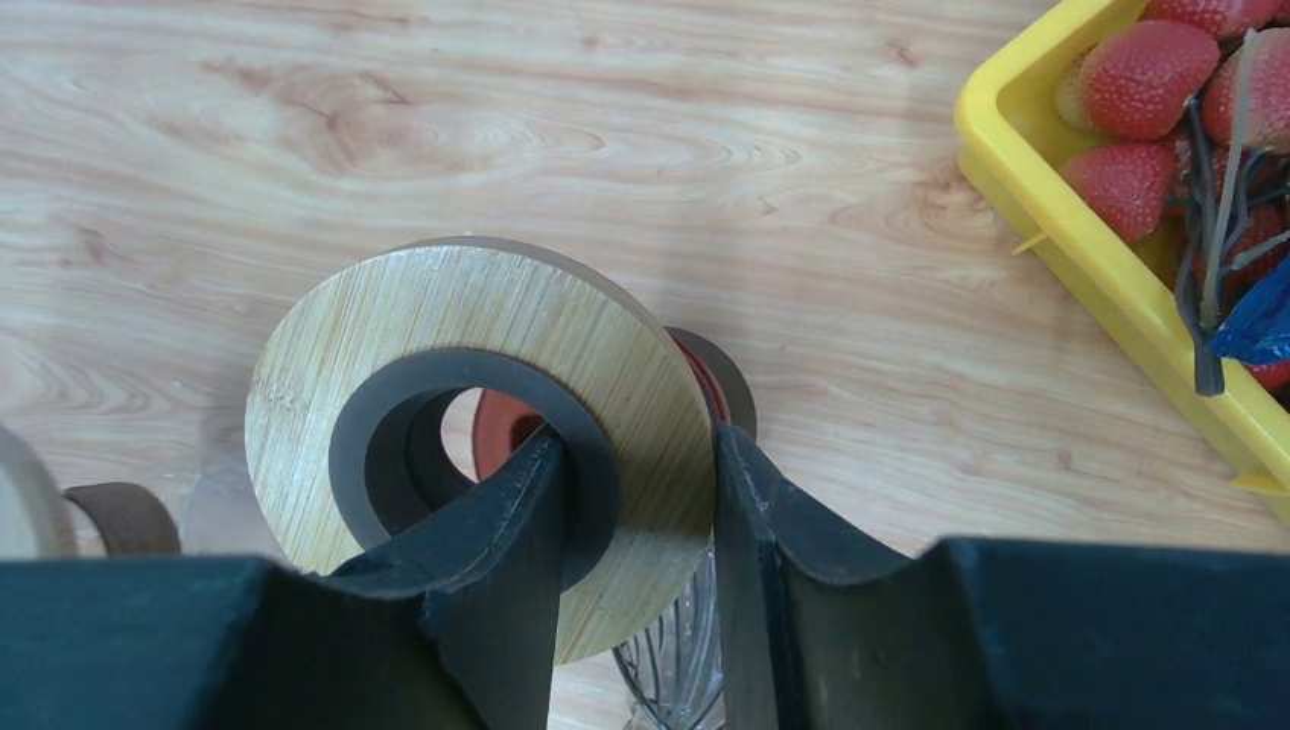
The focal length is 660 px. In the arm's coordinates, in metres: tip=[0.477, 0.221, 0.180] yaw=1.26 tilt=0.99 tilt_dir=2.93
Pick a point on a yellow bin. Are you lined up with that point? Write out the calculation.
Yellow bin: at (1018, 140)
Spot straight below the gripper: (612, 439)
Gap right in the image: about 0.129 m
Gap up in the image: about 0.105 m
Image right, in the arm's axes = (cos(yaw), sin(yaw)) = (cos(1.26), sin(1.26)) = (0.306, 0.952)
Image up, in the arm's axes = (-sin(yaw), cos(yaw)) = (-0.952, 0.306)
Move = gap right * image right + gap up * image up = 0.129 * (0.306, 0.952) + 0.105 * (-0.952, 0.306) = (-0.060, 0.155) m
New position = tip + move = (0.477, 0.221) + (-0.060, 0.155) = (0.417, 0.376) m
Length of the move = sqrt((-0.060)^2 + 0.155^2) = 0.166 m
Lined up (within 0.02 m)? 0.166 >= 0.02, so no
